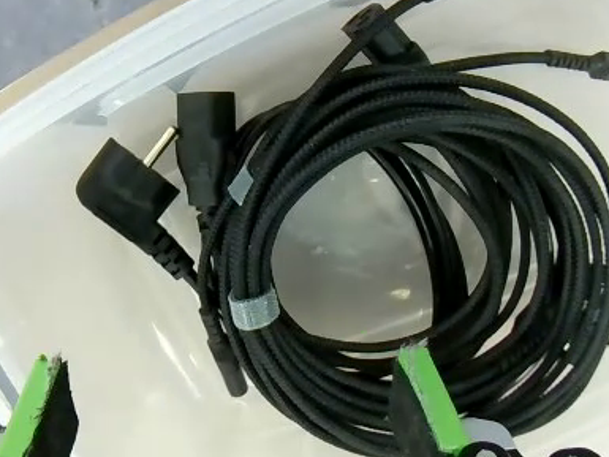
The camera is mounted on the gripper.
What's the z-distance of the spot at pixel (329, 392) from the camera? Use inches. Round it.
Roughly 8 inches.
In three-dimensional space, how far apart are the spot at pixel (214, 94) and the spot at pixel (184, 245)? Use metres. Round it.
Best guess: 0.07 metres.
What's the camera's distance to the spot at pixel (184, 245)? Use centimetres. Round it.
It's about 24 centimetres away.
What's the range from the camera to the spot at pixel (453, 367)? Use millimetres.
About 226 millimetres.
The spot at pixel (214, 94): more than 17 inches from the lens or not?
No.
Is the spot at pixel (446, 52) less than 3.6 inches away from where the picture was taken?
No.
